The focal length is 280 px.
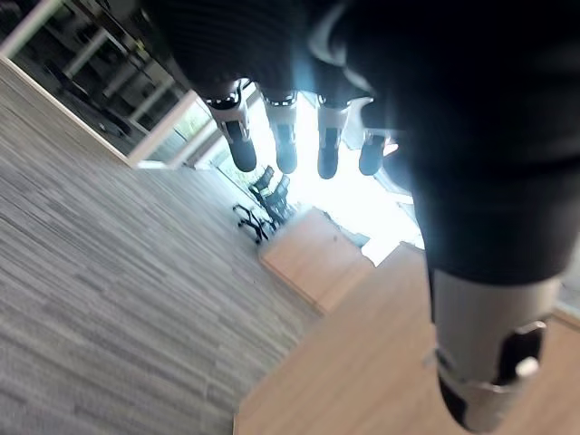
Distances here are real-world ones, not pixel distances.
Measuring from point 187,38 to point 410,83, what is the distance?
0.06m

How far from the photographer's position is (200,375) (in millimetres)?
793

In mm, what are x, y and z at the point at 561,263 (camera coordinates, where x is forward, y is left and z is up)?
(56, -52, -6)

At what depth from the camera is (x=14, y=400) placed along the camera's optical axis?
1.465ft

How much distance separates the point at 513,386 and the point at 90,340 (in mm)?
774

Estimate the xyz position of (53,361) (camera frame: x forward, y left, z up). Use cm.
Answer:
(53.4, 45.9, -23.9)

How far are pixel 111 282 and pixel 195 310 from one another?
0.27 metres

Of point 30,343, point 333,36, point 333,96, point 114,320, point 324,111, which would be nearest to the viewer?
point 333,36

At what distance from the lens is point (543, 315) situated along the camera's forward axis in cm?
6.1

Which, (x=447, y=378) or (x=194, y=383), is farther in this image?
(x=194, y=383)

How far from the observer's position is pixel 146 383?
2.152 ft

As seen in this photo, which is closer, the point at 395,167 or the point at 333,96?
the point at 395,167

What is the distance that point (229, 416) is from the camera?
0.77 meters

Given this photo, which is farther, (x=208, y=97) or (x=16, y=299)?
(x=16, y=299)

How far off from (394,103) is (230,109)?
92mm

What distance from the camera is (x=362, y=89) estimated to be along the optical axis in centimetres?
9.1

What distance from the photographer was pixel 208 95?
107mm

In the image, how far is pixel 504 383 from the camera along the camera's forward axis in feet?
0.23

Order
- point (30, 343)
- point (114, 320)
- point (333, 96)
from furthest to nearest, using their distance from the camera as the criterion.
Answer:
point (114, 320)
point (30, 343)
point (333, 96)

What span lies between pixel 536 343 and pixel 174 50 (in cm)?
12.0

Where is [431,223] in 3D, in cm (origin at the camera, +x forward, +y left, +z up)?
(6.1, -2.9, 0.2)

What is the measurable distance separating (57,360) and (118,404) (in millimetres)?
145

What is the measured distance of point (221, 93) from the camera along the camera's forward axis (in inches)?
4.17
